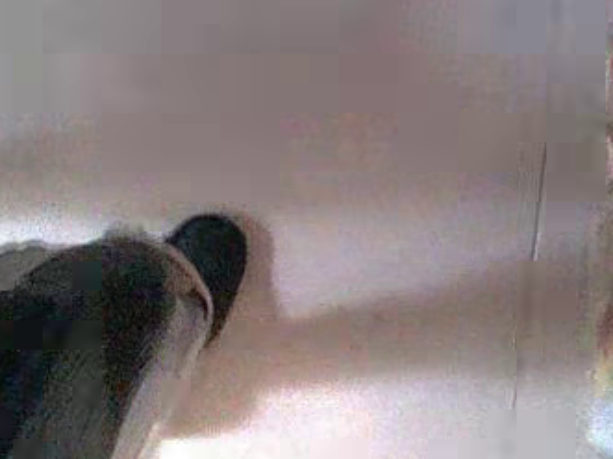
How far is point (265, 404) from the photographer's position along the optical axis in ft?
2.18

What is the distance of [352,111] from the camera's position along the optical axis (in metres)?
0.63

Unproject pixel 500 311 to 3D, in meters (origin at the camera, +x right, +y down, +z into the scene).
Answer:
(0.172, 0.073, 0.660)

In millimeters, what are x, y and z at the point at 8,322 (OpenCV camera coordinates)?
(-29, 9, 75)

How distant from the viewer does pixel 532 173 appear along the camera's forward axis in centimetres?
64.3

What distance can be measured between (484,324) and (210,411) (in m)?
0.25

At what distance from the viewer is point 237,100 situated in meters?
0.62

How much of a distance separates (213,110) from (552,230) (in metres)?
0.31

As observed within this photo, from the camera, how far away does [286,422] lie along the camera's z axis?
66.8 cm

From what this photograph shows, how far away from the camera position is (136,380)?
0.315 ft

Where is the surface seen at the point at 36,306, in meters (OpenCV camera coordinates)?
(-0.027, 0.008, 0.077)

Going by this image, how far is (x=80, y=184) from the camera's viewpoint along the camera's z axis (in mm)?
626

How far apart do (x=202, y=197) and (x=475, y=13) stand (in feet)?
0.91

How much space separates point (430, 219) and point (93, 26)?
1.059 feet

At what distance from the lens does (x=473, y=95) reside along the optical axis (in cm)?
63.2

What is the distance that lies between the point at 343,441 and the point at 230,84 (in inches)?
12.87

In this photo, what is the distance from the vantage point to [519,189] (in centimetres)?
64.5

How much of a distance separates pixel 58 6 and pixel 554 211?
1.480ft
